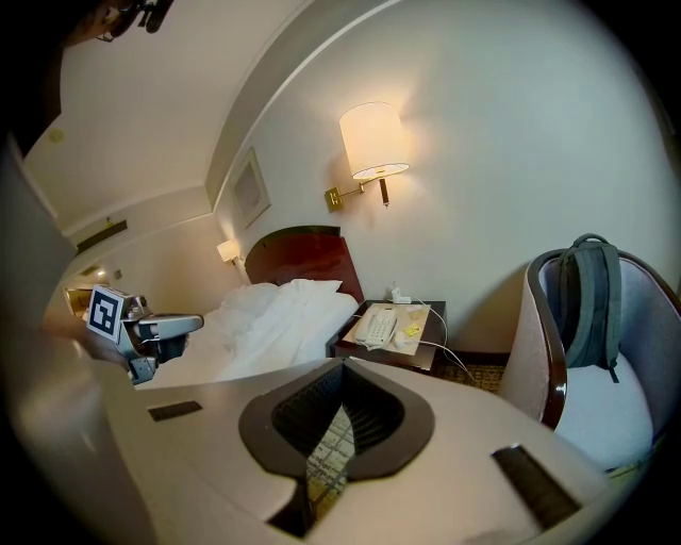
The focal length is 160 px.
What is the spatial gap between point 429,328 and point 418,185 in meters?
0.646

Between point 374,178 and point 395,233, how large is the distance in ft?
0.980

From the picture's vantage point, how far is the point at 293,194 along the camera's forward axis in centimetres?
110.8

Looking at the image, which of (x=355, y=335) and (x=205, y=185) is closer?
(x=355, y=335)

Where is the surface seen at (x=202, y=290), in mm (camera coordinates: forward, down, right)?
(2339, 236, -2437)

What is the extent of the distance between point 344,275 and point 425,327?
0.632m

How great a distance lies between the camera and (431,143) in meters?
0.519

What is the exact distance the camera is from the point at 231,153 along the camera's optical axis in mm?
1423

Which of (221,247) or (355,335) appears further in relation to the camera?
(221,247)

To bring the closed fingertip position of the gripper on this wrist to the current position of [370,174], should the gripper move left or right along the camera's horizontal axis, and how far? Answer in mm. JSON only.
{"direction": "right", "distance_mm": 141}

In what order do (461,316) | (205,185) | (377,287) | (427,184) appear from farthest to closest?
(205,185) → (377,287) → (461,316) → (427,184)

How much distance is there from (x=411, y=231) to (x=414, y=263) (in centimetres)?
17.1

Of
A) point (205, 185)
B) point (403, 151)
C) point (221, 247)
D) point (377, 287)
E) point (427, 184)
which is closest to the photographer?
point (403, 151)

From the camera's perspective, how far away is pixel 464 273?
67.2cm

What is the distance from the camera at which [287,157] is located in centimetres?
98.5

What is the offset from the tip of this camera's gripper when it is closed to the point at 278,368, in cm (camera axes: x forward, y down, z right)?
(50.6, 34.2, -26.0)

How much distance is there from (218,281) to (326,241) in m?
2.624

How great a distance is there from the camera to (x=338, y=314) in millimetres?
963

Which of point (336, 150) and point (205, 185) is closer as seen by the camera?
point (336, 150)

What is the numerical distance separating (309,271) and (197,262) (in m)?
2.473

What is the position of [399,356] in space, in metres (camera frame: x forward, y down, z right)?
(0.570, 0.309, 0.229)

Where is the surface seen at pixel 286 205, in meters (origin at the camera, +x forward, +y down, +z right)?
(1.202, -0.570, -0.432)

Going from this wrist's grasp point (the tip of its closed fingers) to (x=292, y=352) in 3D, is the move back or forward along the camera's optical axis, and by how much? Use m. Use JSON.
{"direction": "forward", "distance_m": 0.576}

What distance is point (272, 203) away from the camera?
129.6 cm

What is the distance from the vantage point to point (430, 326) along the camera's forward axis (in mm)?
650

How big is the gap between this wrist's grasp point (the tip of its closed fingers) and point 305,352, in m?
0.728

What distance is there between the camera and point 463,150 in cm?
46.1
